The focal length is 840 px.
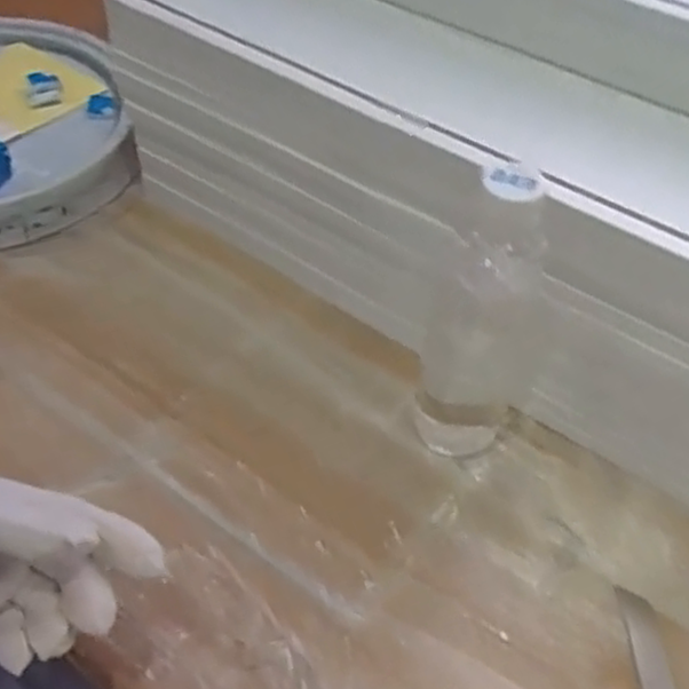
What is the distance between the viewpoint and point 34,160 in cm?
67.7

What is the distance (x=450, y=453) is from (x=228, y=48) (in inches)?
11.34

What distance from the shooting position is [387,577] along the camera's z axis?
1.529 ft

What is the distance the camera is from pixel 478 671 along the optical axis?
429mm

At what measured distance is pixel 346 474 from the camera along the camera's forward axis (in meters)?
0.513

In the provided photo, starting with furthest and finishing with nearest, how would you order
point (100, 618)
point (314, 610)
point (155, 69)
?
point (155, 69) → point (314, 610) → point (100, 618)

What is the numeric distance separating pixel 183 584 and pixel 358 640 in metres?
0.103

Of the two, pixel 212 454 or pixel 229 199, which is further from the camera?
pixel 229 199

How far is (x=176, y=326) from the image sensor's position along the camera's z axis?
595 millimetres

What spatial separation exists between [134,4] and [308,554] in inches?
14.75

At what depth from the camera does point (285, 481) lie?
1.674 feet

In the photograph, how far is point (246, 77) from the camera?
54.1 cm

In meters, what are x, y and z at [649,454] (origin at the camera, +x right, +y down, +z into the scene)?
(0.180, 0.066, 0.501)

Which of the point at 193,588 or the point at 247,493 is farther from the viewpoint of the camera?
the point at 247,493

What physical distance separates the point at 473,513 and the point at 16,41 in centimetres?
59.4

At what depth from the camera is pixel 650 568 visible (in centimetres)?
47.5

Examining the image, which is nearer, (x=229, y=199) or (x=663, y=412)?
(x=663, y=412)

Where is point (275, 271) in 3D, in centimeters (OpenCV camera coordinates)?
(-5.2, -5.3, 62.6)

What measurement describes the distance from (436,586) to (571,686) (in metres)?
0.086

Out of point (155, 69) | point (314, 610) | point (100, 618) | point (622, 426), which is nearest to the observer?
point (100, 618)

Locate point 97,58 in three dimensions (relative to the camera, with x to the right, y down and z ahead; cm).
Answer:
(-22.2, -25.5, 77.0)

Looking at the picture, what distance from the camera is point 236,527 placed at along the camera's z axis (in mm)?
484

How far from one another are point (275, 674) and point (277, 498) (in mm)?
111
